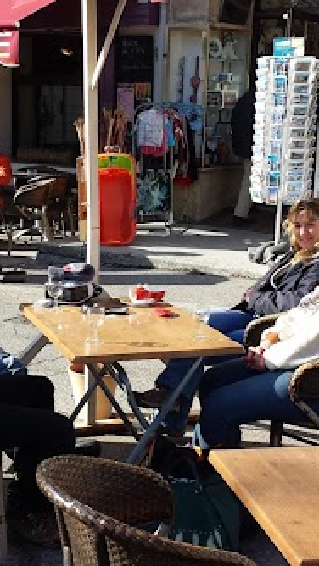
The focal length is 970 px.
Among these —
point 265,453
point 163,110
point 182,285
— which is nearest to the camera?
point 265,453

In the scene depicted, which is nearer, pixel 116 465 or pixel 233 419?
pixel 116 465

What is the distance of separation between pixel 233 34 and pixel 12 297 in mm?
6306

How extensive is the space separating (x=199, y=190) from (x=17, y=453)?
31.6 feet

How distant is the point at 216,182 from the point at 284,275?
8.40 meters

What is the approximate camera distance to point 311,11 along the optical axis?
13008mm

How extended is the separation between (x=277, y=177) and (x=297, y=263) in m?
5.39

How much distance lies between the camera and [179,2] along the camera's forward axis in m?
13.0

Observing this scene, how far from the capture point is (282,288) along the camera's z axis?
17.8ft

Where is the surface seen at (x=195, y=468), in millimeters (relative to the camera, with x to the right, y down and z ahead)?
(156, 799, 4189)

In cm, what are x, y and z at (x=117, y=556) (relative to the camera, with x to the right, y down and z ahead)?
(-10, 68, 240)

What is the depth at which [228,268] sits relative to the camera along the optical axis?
34.0 feet

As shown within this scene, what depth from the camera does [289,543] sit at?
2.27 metres

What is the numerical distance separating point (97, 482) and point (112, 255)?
330 inches

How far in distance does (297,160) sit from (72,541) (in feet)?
27.2

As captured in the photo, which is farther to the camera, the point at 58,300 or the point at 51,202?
the point at 51,202

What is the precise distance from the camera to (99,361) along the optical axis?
12.9 feet

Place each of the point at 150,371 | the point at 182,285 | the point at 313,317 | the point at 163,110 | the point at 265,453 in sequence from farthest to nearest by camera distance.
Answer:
the point at 163,110
the point at 182,285
the point at 150,371
the point at 313,317
the point at 265,453

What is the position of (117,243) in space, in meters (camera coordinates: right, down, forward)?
(-0.33, -0.32, 7.69)

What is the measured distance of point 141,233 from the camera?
12707 millimetres

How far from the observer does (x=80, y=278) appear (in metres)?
5.02

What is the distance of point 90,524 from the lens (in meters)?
2.31

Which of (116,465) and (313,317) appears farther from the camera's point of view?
(313,317)
